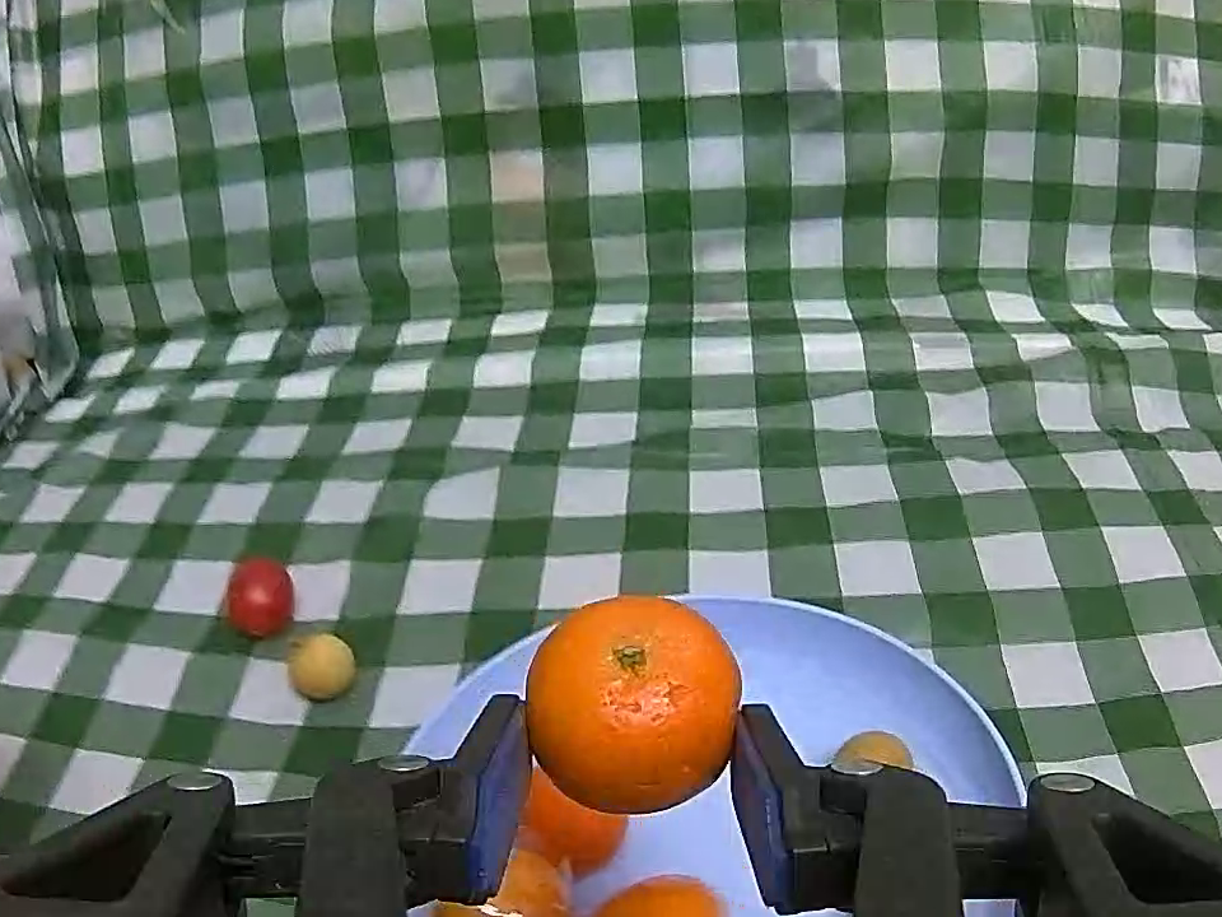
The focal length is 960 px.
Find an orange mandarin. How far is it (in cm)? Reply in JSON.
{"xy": [633, 702], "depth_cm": 13.5}
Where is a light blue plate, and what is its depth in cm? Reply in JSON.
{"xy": [959, 727], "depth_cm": 29.6}
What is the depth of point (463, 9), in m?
0.512
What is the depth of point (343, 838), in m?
0.080
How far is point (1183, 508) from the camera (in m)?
0.398
